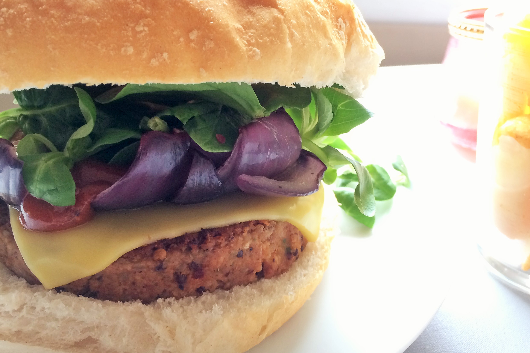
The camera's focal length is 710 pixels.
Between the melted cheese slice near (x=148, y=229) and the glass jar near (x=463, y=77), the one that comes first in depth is the melted cheese slice.
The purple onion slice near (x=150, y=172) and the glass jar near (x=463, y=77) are 184 mm apart.
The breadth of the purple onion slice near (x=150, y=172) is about 18 mm.
